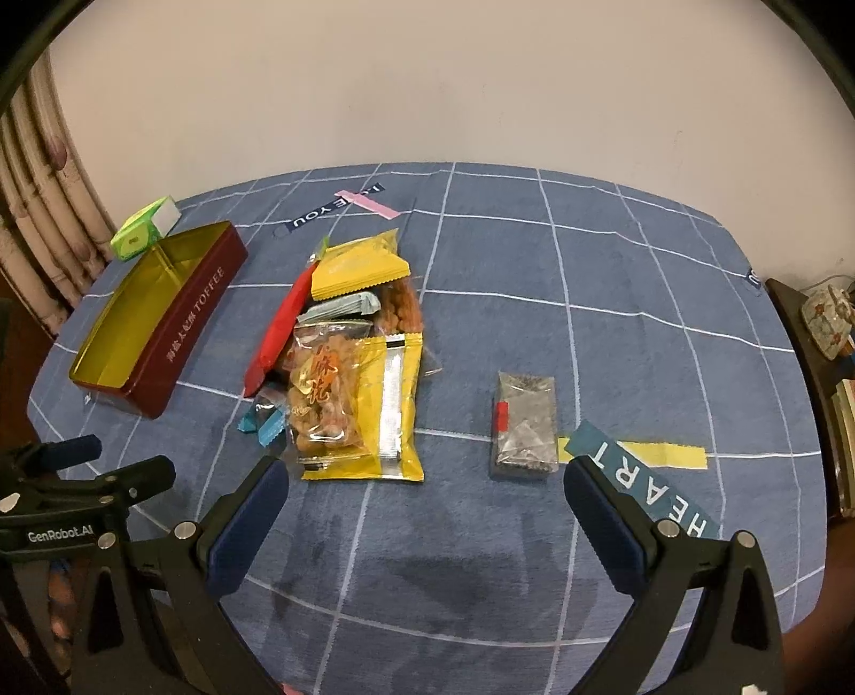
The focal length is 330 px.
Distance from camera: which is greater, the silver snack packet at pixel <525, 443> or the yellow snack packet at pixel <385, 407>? yellow snack packet
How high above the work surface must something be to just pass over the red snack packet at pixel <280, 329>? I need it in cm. 4.0
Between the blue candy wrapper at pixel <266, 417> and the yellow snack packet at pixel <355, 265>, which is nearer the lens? blue candy wrapper
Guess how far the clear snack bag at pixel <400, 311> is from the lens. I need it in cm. 24.6
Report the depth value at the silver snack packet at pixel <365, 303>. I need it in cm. 22.6
